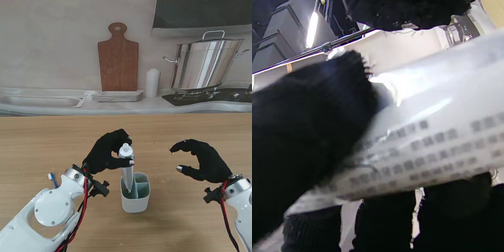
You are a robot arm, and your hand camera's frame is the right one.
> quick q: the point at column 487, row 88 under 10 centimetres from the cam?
yes
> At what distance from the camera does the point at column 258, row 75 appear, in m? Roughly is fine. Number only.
1.21
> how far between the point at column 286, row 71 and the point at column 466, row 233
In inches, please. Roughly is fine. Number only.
47
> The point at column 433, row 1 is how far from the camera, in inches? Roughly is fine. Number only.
9
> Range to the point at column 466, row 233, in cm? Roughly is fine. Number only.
10
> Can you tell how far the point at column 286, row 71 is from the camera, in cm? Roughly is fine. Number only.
118
